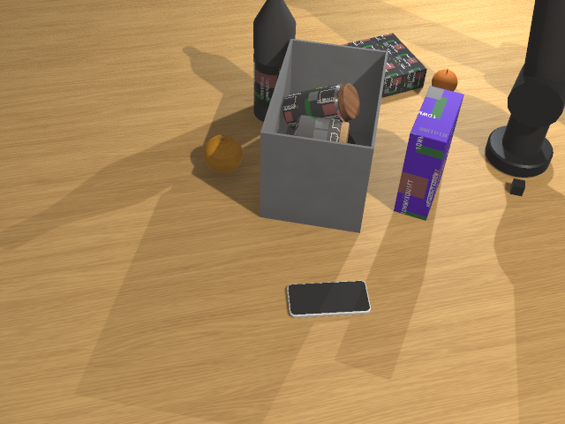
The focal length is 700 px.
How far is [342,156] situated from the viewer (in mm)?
1228

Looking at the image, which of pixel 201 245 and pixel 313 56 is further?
pixel 313 56

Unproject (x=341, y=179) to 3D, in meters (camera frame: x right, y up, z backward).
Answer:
(0.107, 0.059, -1.269)

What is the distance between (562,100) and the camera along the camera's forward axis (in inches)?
52.35

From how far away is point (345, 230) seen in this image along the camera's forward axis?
1365 millimetres

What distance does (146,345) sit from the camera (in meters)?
1.18

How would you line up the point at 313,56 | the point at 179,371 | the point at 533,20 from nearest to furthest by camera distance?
1. the point at 179,371
2. the point at 533,20
3. the point at 313,56

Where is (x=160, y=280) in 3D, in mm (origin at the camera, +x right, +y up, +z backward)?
(-223, -125, -1271)

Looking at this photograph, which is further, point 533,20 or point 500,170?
point 500,170

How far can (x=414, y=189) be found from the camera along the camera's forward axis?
52.88 inches

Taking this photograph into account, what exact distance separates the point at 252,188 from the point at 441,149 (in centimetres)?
39.9

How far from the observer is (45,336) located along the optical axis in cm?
118.4

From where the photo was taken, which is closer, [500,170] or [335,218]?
[335,218]

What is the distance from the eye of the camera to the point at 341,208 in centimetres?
132.2

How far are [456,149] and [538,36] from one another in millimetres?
325

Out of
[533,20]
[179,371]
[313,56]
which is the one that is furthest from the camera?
[313,56]

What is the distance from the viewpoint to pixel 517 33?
186.3cm

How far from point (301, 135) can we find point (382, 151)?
10.96 inches

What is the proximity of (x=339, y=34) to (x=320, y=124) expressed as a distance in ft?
1.99

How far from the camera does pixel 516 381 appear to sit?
115.1cm

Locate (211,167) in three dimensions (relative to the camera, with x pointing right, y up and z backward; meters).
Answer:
(-0.146, 0.092, -1.432)

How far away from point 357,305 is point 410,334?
0.10 metres

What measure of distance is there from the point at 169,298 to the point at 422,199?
516 millimetres
